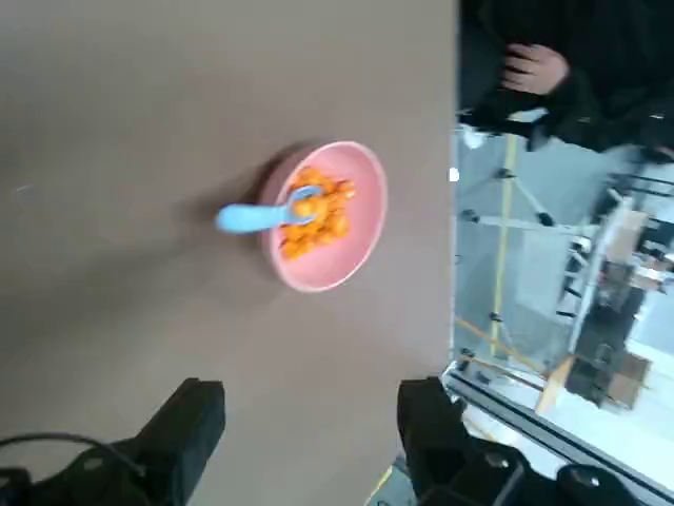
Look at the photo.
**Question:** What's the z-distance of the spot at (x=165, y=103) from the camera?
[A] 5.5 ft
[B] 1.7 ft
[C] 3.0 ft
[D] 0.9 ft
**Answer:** D

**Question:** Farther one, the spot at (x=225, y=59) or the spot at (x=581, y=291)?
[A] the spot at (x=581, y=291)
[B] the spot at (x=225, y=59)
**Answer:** A

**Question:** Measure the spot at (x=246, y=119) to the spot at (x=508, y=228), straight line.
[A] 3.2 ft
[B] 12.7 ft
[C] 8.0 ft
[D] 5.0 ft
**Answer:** C

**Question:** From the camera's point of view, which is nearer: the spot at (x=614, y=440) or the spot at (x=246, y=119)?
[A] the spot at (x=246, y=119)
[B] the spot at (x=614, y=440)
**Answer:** A

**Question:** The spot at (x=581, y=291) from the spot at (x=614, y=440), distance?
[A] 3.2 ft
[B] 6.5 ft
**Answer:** B

